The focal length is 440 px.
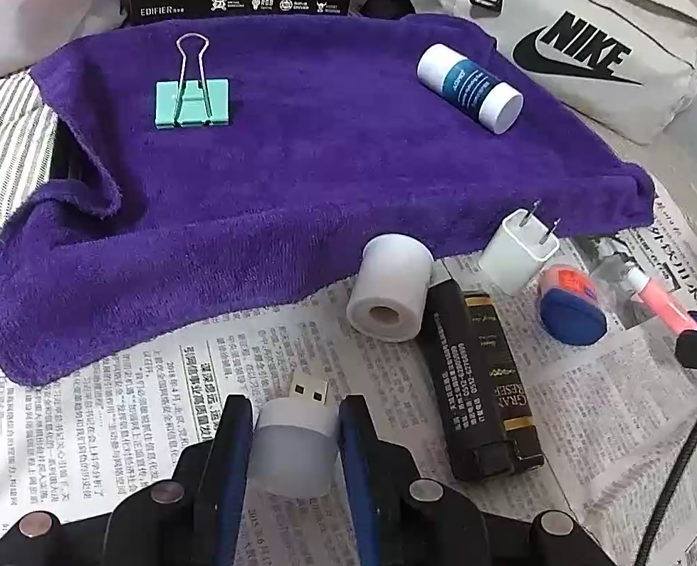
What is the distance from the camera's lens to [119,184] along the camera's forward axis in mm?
182

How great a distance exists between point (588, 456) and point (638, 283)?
0.089 meters

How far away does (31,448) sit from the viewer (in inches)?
4.39

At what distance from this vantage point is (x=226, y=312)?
0.163 m

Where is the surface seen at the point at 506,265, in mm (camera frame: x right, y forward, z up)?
(74, 196, 8)

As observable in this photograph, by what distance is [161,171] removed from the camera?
19.8 centimetres

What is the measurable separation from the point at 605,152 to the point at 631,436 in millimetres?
192

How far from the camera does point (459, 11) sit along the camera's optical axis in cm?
33.8

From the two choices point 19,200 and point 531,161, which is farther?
point 531,161

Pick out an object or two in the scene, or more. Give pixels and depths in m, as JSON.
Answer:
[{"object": "blue-and-orange case", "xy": [572, 302], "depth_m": 0.182}, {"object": "small white USB plug light", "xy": [295, 447], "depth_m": 0.103}, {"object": "blue-and-white bottle", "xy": [471, 88], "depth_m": 0.274}, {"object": "purple towel", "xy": [301, 159], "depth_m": 0.222}, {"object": "white charger plug", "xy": [519, 247], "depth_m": 0.186}, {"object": "white roll", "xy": [390, 286], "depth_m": 0.155}]

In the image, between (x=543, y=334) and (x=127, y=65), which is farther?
(x=127, y=65)

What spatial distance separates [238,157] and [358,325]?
11.0 centimetres

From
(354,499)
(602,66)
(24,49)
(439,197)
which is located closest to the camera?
(354,499)

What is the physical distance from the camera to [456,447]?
141mm

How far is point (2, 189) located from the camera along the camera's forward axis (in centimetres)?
17.7

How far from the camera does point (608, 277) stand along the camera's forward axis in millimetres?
233

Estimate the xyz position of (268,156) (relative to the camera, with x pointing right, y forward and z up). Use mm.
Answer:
(-41, 218, 66)

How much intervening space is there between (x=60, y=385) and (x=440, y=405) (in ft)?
0.455
